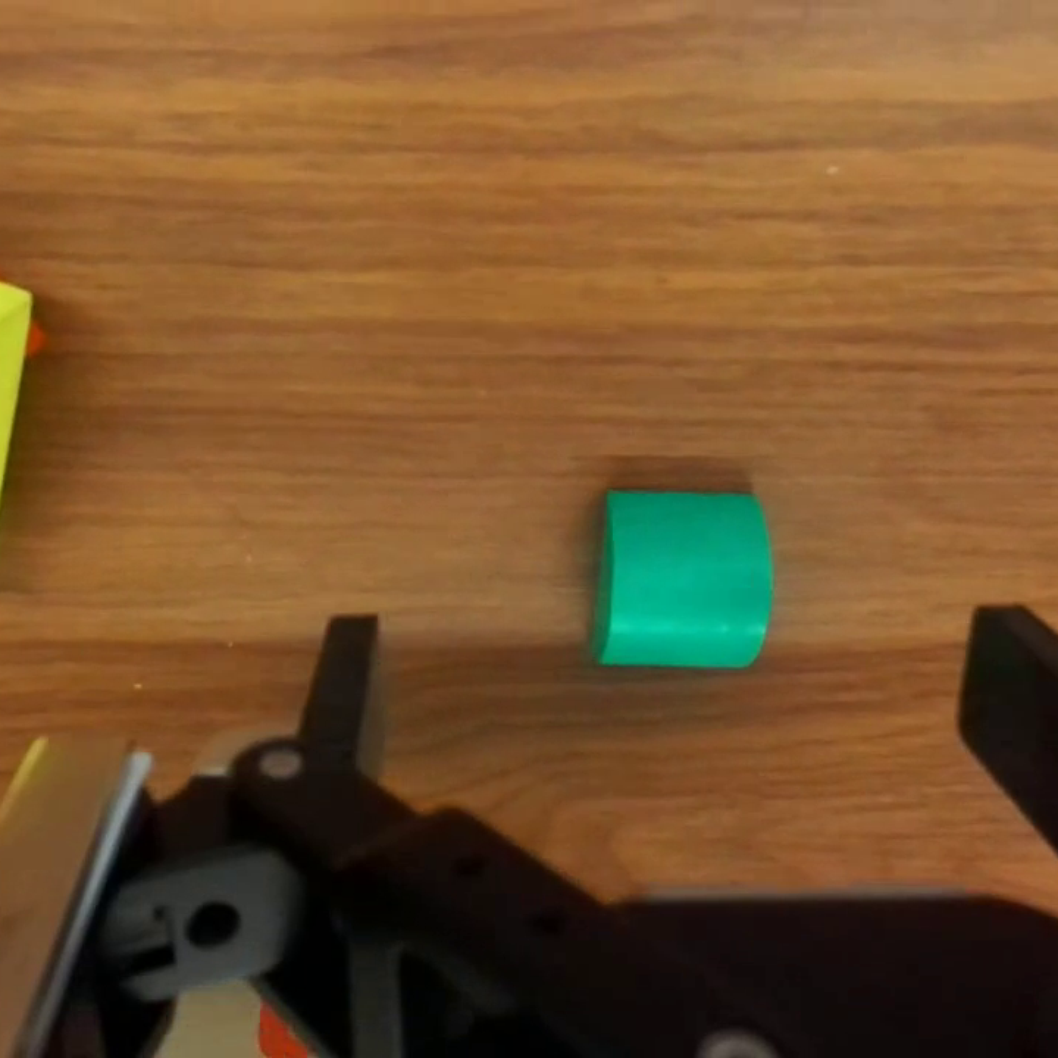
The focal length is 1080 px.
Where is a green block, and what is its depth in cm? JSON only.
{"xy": [688, 582], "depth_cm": 19.1}
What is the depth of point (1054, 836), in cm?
13.7
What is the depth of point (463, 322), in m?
0.20
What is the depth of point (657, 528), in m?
0.20
